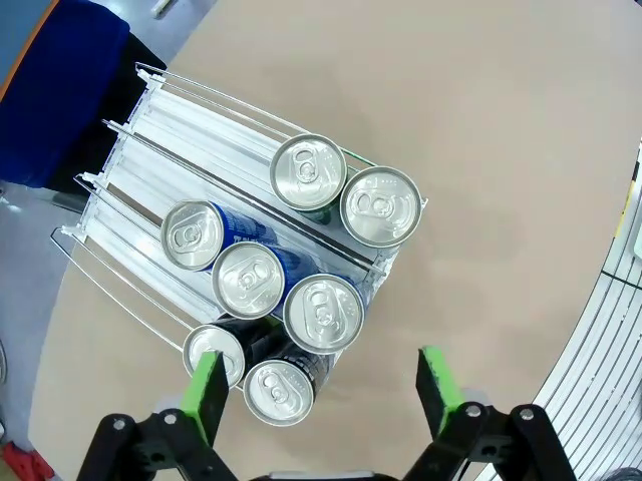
Comparing pixel [510, 262] and pixel [577, 466], the smaller distance from the camera belongs to pixel [510, 262].
The z-distance from the camera to pixel [455, 305] is 34.8cm.
The z-distance from the camera to pixel [173, 395] is 38.9cm.
